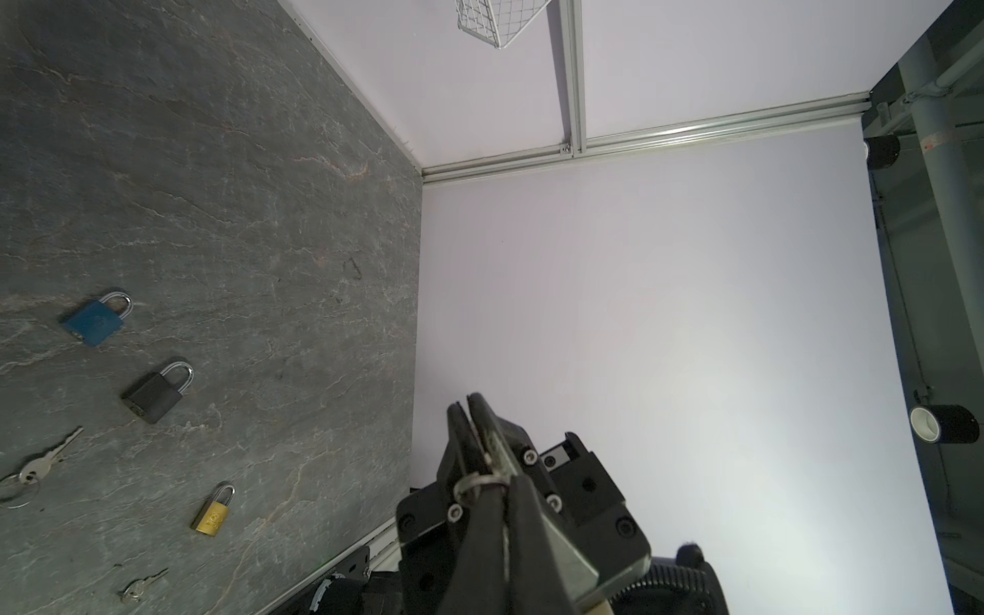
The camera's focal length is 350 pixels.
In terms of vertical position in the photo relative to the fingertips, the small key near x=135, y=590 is further down.
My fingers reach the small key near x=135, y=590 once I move 12 inches to the left, 10 inches down and 4 inches forward.
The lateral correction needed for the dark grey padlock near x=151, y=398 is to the left.
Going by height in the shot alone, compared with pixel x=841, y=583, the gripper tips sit higher.
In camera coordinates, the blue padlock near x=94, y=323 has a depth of 11 inches.
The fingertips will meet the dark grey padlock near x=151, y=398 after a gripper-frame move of 12 inches to the left, 5 inches down and 7 inches forward.
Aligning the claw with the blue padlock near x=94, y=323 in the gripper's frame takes 12 inches to the left and 2 inches down.
